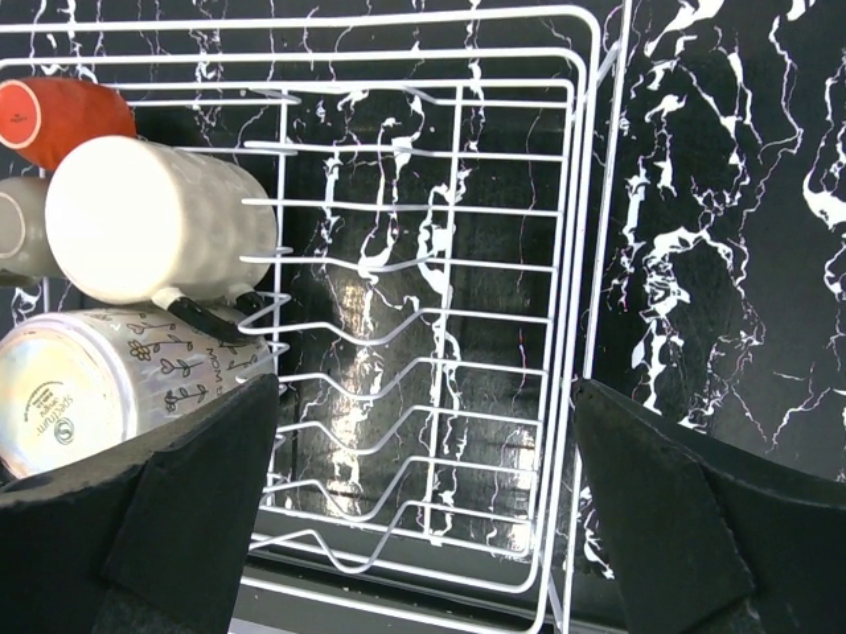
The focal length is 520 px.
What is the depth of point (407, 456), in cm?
34.0
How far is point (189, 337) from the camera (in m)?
0.27
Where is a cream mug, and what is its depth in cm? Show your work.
Pixel: (151, 225)
Edge pixels: (137, 303), (186, 152)
Size in the image = √((186 - 137)² + (303 - 152)²) = 159 px
True size ≈ 8.0 cm
Depth = focal length × true size / size in the image = 520 × 8.0 / 159 = 26.2 cm
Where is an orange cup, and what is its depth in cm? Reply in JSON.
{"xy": [50, 115], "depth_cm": 29.3}
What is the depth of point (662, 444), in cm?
9.2
